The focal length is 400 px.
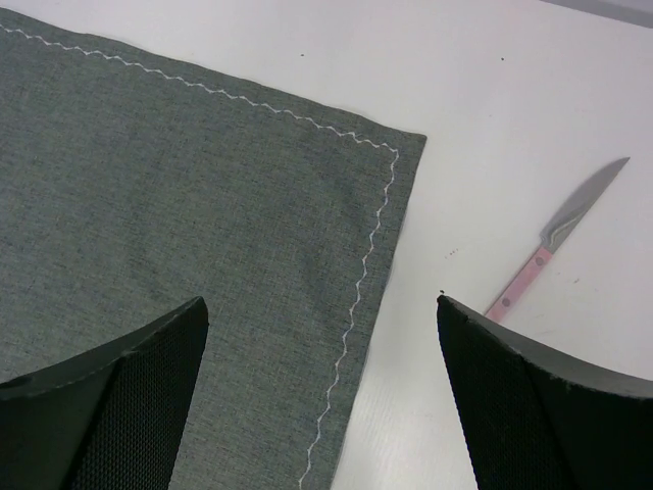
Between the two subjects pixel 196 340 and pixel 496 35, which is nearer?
pixel 196 340

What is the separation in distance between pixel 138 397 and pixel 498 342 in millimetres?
85

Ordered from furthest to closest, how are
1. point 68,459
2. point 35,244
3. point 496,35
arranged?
point 496,35 > point 35,244 > point 68,459

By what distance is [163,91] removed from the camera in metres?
0.382

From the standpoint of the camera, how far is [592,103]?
368mm

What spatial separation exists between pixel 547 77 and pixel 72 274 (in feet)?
1.545

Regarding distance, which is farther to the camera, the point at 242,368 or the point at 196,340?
the point at 242,368

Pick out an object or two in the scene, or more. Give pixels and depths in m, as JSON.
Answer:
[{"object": "napkin", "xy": [194, 204], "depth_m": 0.355}, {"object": "slim pink-handled knife", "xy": [556, 245], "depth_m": 0.339}]

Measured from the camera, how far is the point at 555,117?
1.201 feet

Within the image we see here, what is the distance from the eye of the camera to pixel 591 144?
14.14 inches

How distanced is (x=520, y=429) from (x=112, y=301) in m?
0.336

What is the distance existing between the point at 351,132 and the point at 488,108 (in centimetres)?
13.0

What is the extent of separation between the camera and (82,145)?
0.373m

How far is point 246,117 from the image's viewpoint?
373 millimetres

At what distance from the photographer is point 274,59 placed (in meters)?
0.389

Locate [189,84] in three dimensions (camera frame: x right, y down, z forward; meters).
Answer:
(-0.131, -0.156, 0.383)

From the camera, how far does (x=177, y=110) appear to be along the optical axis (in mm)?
377

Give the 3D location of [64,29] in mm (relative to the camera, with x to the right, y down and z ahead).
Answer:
(-267, -223, 406)
